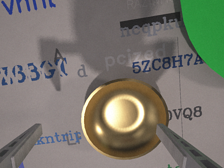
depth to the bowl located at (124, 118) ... 172 millimetres
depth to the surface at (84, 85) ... 164 millimetres
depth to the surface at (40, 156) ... 178 millimetres
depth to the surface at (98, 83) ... 165 millimetres
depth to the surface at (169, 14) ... 156 millimetres
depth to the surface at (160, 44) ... 162 millimetres
